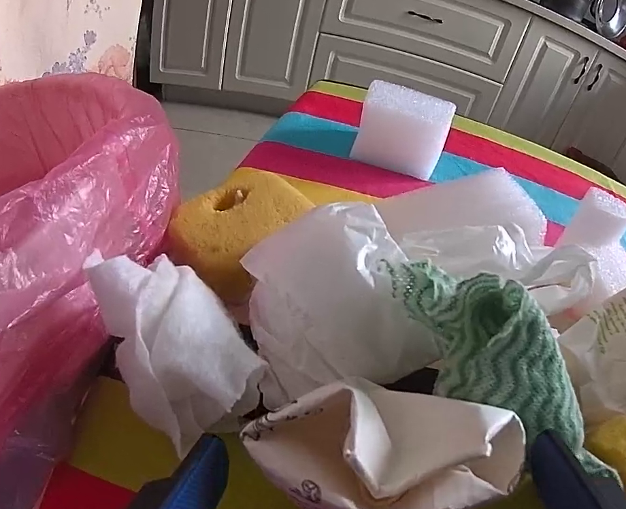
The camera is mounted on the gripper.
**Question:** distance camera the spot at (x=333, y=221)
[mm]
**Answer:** 152 mm, roughly.

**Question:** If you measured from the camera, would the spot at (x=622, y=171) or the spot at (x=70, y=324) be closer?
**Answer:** That would be the spot at (x=70, y=324).

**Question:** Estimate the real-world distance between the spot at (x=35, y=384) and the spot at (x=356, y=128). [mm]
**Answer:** Close to 319 mm.

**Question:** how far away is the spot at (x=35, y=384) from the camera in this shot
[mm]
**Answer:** It's roughly 120 mm from the lens.

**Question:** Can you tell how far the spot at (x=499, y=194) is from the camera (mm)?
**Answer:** That's 209 mm.

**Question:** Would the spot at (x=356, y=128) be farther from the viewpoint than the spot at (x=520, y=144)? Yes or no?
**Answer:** no

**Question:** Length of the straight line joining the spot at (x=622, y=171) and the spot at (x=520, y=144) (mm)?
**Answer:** That's roughly 1433 mm.

